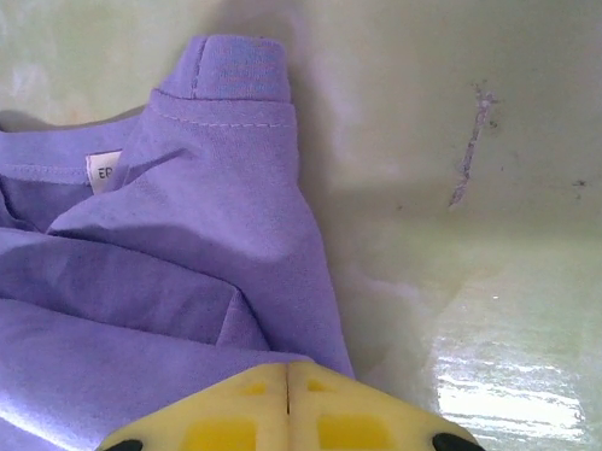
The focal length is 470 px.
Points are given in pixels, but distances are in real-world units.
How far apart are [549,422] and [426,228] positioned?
0.057 meters

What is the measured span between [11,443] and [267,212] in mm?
145

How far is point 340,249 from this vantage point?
0.132 m

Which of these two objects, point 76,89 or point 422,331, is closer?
point 422,331

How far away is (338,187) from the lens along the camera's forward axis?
12.8 centimetres

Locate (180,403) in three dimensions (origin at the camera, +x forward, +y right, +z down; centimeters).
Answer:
(7.5, -1.9, 2.8)

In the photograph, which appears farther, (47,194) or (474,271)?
(47,194)

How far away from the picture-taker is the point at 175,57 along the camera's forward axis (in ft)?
0.453

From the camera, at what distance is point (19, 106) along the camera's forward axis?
0.173m

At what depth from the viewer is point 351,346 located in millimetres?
139

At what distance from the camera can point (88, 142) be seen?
159 mm

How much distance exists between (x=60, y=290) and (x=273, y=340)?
0.084m

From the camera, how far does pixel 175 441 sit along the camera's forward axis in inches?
2.56

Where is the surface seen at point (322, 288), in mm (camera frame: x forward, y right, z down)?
(127, 6, 17)

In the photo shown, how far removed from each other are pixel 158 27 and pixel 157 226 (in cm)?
6.1

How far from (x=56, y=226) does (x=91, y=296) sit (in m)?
0.028

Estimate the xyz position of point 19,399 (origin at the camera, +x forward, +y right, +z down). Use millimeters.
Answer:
(134, -82, 51)

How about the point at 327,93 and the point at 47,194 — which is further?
the point at 47,194

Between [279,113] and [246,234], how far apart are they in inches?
1.29

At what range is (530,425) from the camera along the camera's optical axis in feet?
0.406

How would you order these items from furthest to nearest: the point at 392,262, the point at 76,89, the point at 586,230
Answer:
the point at 76,89, the point at 392,262, the point at 586,230

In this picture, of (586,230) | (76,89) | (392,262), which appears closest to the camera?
(586,230)

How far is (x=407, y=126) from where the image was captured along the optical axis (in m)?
0.116
